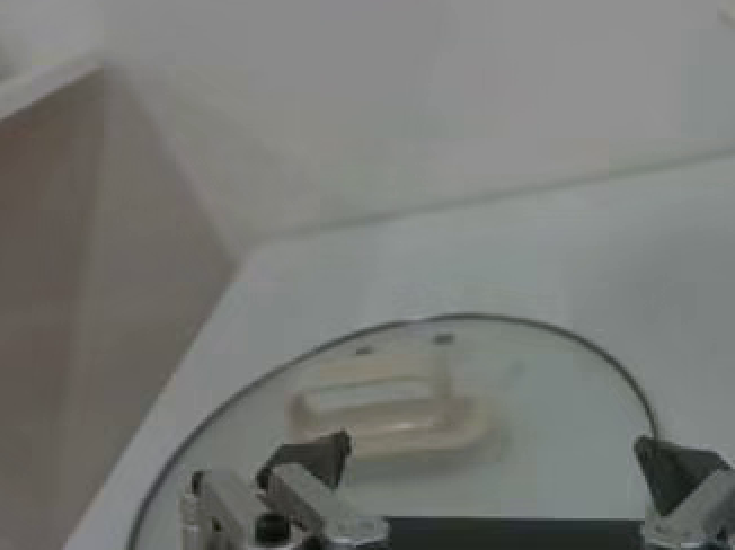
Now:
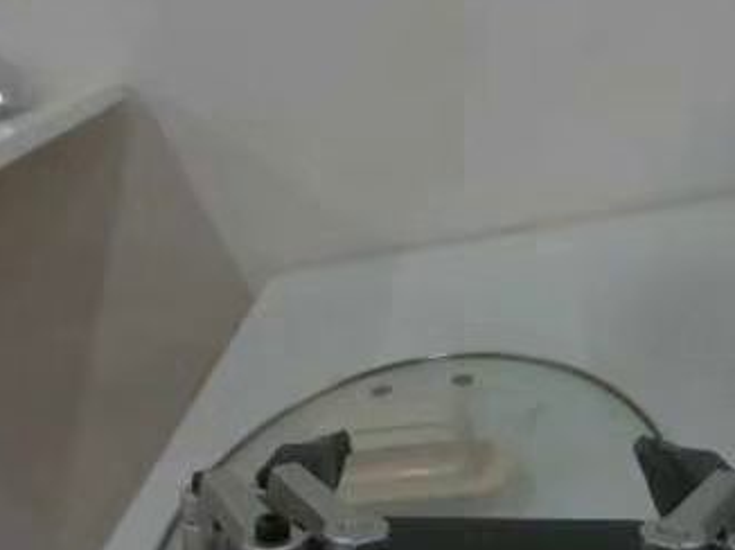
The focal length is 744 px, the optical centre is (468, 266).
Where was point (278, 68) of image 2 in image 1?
[256, 34]
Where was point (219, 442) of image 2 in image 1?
[203, 406]
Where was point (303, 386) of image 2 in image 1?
[285, 351]
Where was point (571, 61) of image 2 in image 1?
[552, 24]
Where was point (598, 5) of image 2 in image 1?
out of view
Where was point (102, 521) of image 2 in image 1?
[92, 497]
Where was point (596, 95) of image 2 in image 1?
[577, 58]
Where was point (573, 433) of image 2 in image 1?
[554, 389]
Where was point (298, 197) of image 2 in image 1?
[280, 165]
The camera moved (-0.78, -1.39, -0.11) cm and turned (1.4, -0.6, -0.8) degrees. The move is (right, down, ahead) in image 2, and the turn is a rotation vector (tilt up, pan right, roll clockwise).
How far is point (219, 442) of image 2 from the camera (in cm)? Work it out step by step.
In image 1: (203, 406)
Lens distortion: small
Corrected for the turn = (203, 406) rotated by (-1.4, 0.6, 0.8) degrees = (208, 421)
Parallax in y = 421 − 442 = -21 px
Pixels from centre = 421 − 266 = 155 px
Depth = (focal length × move down − pixels from centre × move ahead) / parallax = (744 × (-1.39) − 155 × (-0.11)) / (-21) = (-1034.16 − (-17.05)) / (-21) = -1017.11 / (-21) = 48.4 cm
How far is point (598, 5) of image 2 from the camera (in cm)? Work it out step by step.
In image 1: out of view, so can't triangulate
Estimated depth ≈ 59.1 cm
